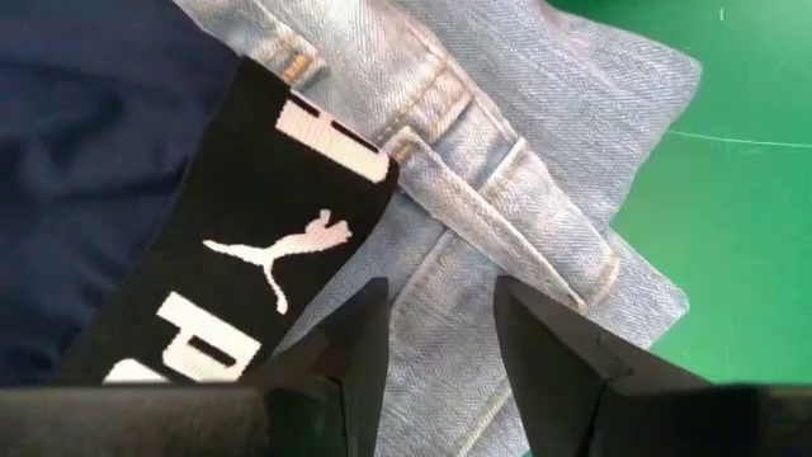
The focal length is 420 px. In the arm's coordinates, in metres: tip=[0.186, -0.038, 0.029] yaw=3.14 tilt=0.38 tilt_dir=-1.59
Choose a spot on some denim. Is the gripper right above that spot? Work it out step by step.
Denim: at (484, 221)
Going straight down, the gripper lands at: (443, 299)
Offset right in the picture ≈ 0.010 m
Offset up in the picture ≈ 0.021 m
Picture right, in the arm's axes = (cos(yaw), sin(yaw)) = (cos(3.14), sin(3.14)) = (-1.000, 0.002)
Picture up, in the arm's axes = (-sin(yaw), cos(yaw)) = (-0.002, -1.000)
Move = offset right × picture right + offset up × picture up = 0.010 × (-1.000, 0.002) + 0.021 × (-0.002, -1.000) = (-0.010, -0.021) m
Goal = tip + move = (0.186, -0.038) + (-0.010, -0.021) = (0.176, -0.059) m
Distance to move = √((-0.010)² + (-0.021)²) = 0.023 m
Lined up (within 0.02 m)? 0.023 ≥ 0.02, so no
